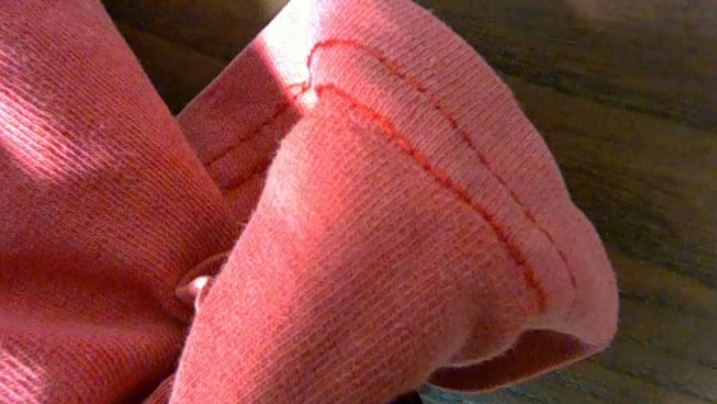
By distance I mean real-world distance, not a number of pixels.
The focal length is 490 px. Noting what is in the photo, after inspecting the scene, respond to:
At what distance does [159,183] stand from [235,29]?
0.106ft

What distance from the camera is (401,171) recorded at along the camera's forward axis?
6.1cm

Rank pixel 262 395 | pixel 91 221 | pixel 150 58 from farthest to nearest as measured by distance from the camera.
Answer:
pixel 150 58 → pixel 91 221 → pixel 262 395

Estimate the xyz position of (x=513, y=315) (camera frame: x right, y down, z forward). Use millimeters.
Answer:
(21, 15, 66)

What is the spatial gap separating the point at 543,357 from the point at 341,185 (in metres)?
0.047

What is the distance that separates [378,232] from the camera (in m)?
0.060

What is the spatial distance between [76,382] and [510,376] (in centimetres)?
6.8

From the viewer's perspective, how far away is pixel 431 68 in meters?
0.065

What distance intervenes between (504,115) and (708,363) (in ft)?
0.173

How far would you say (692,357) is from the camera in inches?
3.02

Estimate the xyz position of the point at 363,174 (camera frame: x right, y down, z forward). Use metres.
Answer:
(0.001, -0.003, 0.061)

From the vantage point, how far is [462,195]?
62 millimetres

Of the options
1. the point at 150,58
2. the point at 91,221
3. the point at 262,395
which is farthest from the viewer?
the point at 150,58

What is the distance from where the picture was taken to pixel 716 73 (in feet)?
0.223

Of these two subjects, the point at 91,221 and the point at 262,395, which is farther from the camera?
the point at 91,221

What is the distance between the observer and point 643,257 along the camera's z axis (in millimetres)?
76

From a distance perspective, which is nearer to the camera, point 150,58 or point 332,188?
point 332,188

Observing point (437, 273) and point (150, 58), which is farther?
point (150, 58)

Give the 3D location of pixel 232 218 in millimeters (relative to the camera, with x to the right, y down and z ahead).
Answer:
(-22, 3, 88)

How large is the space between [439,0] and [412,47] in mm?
19

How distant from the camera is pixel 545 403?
8.7 centimetres

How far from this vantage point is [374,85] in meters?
0.064

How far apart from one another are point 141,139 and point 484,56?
5.7cm
